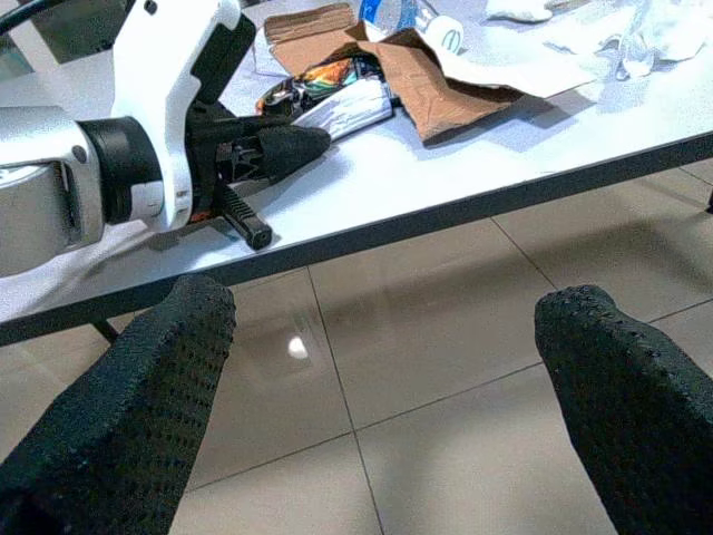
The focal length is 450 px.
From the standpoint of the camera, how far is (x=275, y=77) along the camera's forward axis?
42.0 cm

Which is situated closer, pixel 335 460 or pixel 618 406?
pixel 618 406

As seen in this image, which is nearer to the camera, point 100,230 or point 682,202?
point 100,230

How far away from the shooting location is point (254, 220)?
0.804ft

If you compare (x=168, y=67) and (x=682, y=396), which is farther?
(x=168, y=67)

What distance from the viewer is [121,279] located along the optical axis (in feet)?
0.804

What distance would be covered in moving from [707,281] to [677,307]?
0.096m

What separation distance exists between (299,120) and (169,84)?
12.2 centimetres

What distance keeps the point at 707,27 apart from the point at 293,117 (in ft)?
0.882

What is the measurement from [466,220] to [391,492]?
69.3 centimetres

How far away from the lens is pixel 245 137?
0.255m

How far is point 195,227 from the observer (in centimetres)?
26.5

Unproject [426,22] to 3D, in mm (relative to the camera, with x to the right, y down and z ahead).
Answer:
(56, -191, 354)

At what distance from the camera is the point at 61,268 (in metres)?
0.265

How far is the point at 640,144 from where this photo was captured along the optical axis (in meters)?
0.237

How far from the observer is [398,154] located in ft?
0.915

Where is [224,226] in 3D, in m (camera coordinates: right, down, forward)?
(-0.076, -0.021, 0.260)

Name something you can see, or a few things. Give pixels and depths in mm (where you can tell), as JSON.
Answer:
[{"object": "bench", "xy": [468, 155], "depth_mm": 264}, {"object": "colourful packet", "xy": [323, 77], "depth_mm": 316}, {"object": "tiled floor", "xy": [447, 333]}, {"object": "silvery wrapper", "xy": [351, 105], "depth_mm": 304}]
